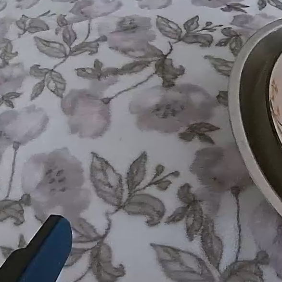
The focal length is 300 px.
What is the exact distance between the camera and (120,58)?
31.1cm

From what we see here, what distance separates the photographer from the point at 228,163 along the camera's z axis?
0.238m

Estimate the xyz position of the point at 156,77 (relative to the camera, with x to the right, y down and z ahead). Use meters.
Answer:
(0.015, -0.064, 0.292)

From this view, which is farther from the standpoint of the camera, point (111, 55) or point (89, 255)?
point (111, 55)

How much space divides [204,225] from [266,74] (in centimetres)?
12.5

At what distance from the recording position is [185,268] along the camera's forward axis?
0.203 m

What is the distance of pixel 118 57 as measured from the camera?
0.312 metres

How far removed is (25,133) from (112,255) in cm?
14.9

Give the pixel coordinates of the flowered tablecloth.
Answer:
(88, 105)

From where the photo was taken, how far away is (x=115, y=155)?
0.845 feet

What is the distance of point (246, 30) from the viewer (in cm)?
30.6

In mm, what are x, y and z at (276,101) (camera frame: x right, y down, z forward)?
(100, -30, 203)

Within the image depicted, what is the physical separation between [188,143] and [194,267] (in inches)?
4.10

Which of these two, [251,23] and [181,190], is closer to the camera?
[181,190]

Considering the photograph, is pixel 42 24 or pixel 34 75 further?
pixel 42 24

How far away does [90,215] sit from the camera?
23.5 centimetres

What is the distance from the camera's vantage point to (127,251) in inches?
8.53

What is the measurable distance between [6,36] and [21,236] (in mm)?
276
